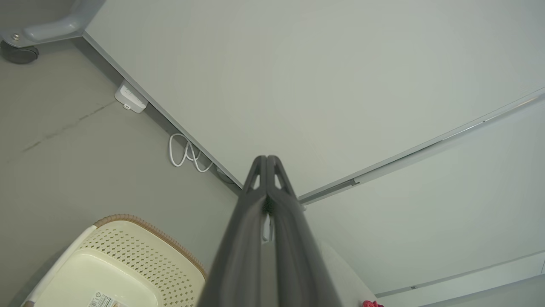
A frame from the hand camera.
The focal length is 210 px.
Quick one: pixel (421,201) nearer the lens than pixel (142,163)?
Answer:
No.
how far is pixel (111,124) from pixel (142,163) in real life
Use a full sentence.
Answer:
Pixel (111,124) lies at a distance from pixel (142,163) of about 14.6 cm.
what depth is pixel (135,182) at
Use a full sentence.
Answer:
Relative to the camera, pixel (135,182) sits at a depth of 59.2 cm.
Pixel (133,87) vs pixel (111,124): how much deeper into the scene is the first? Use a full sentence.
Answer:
In this image, pixel (133,87) is behind pixel (111,124) by roughly 9.3 cm.
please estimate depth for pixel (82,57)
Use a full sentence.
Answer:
Measured from the camera, pixel (82,57) is 62.5 cm away.
